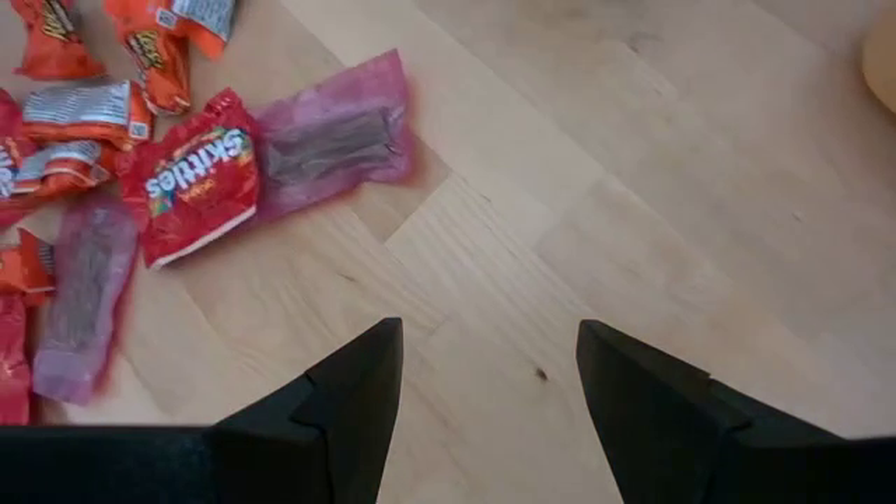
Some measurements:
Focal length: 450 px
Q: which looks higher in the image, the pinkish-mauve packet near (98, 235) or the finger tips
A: The pinkish-mauve packet near (98, 235)
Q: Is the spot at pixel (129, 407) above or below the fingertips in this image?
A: Below
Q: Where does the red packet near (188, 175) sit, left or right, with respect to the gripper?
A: Left
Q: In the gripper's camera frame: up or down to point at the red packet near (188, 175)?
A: Up
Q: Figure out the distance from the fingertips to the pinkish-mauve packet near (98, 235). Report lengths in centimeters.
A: 24 cm
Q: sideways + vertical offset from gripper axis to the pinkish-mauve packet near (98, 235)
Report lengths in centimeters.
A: 20 cm left, 2 cm down
